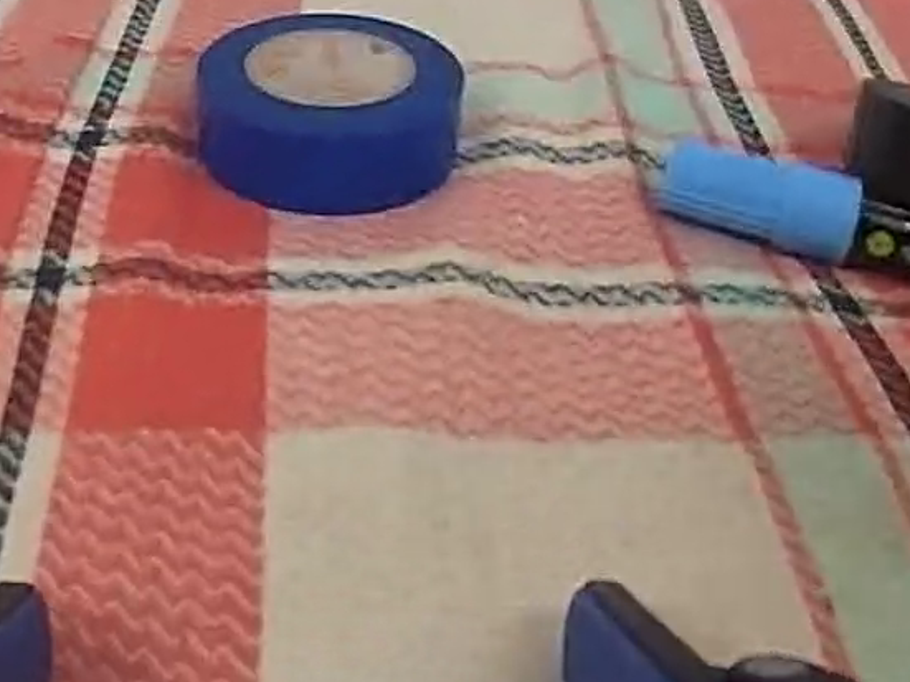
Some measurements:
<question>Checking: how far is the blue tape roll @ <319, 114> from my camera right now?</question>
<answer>I'd estimate 23.4 centimeters.</answer>
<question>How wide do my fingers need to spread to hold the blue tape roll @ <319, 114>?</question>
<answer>I'd put it at 5.1 centimeters.</answer>
